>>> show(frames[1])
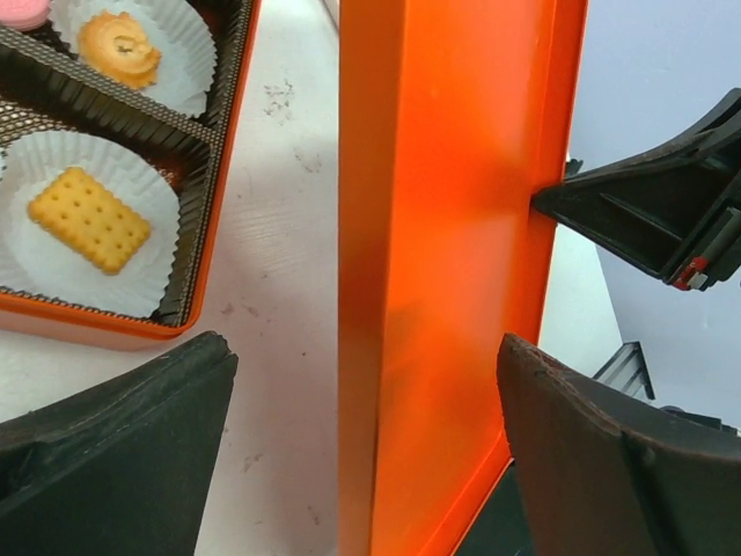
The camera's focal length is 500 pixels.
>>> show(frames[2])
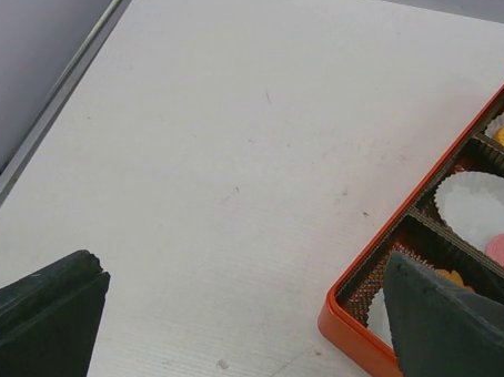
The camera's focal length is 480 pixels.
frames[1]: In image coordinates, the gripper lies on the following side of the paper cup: right.
